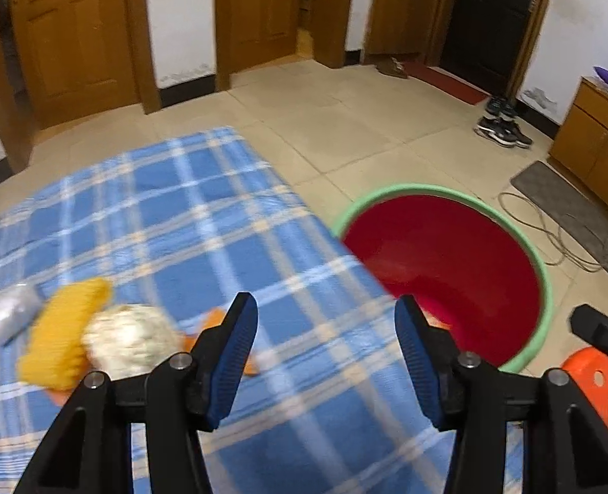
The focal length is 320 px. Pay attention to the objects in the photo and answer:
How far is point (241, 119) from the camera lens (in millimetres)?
1476

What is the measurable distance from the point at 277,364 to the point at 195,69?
1776 mm

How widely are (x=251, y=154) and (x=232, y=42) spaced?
1.881m

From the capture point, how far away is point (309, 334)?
8.71 inches

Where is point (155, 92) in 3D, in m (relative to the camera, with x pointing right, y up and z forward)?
(-0.844, 0.827, 1.455)

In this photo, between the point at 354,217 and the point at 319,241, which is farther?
the point at 354,217

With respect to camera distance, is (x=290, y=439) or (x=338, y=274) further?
(x=338, y=274)

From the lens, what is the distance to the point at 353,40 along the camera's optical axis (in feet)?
6.318

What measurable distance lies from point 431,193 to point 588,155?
162.4 cm

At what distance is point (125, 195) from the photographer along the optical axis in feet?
0.969

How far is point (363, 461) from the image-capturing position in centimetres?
16.4

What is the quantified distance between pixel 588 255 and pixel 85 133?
2645 mm

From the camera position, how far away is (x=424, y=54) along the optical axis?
2267mm

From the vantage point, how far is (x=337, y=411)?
0.186 metres

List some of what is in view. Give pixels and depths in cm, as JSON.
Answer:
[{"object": "counter", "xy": [170, 219], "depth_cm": 28.2}]

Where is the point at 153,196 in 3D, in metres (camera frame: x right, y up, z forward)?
(-0.156, 0.049, 0.297)

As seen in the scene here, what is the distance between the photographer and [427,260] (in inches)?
16.89

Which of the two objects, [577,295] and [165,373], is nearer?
[165,373]
